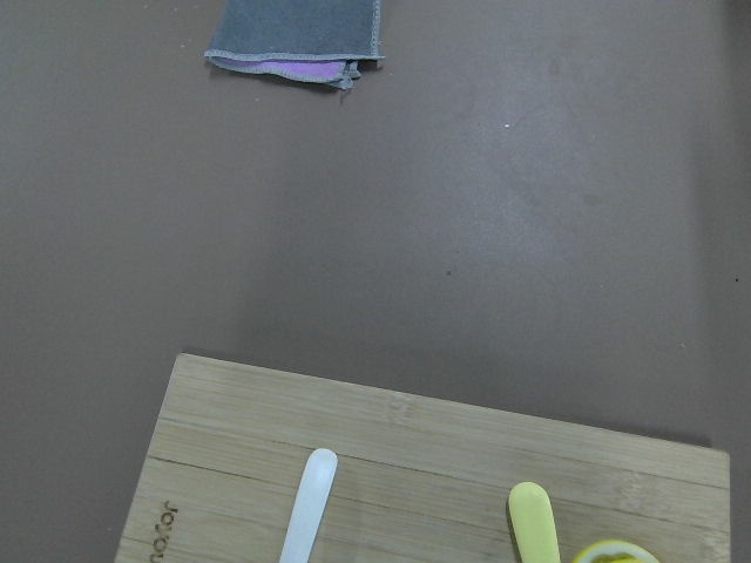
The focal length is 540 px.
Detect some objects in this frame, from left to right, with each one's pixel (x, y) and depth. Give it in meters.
white plastic utensil: [318, 475]; 0.297 m
gray cloth: [323, 41]; 0.421 m
wooden cutting board: [418, 479]; 0.307 m
yellow plastic utensil: [530, 511]; 0.290 m

